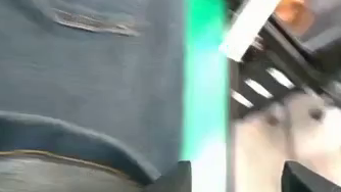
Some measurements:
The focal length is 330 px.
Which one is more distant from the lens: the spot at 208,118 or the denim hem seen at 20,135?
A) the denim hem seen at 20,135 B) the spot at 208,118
B
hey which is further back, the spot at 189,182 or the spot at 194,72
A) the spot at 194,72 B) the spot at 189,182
A
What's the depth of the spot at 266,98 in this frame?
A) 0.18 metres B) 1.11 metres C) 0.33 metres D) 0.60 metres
D
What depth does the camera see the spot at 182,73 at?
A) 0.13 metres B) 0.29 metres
B
